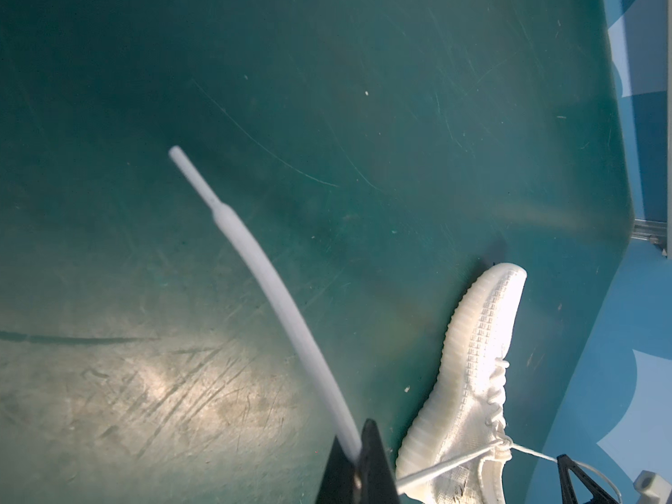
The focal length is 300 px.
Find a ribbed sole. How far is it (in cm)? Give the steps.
Position in the image: (419, 454)
Endpoints: (400, 477), (510, 263)
Span in pixels = sqrt((510 - 400)**2 + (477 - 263)**2) = 241 px
Actual span ~ 22.2 cm
Distance from the camera = focal length * actual span / span in pixels = 300 * 22.2 / 241 = 27.6 cm
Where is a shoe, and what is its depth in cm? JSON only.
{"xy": [457, 422], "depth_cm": 27.8}
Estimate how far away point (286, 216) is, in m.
0.170
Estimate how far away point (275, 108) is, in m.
0.153
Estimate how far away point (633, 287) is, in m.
0.684
